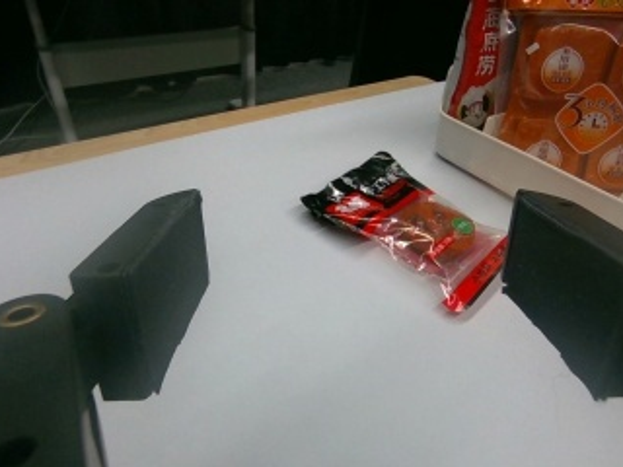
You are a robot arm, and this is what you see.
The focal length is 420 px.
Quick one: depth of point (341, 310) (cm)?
Close to 27.7 cm.

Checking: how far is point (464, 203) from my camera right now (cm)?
38.8 cm, roughly.

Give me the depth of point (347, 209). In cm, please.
It's 34.4 cm away.

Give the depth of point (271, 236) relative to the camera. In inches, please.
13.0 in, roughly.

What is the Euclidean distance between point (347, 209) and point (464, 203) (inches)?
It's about 4.8 in.

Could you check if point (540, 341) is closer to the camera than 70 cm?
yep

